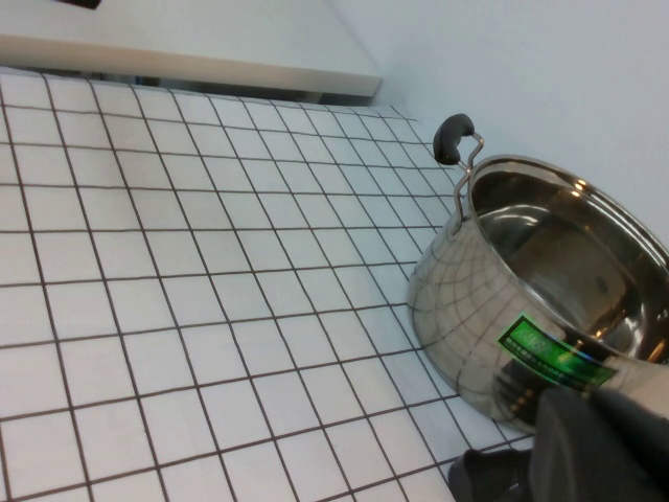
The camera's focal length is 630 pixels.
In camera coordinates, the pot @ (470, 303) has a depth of 49.3 centimeters.
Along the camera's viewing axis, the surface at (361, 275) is 59.2 centimeters out.
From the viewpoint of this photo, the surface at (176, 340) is 45.7 centimeters away.
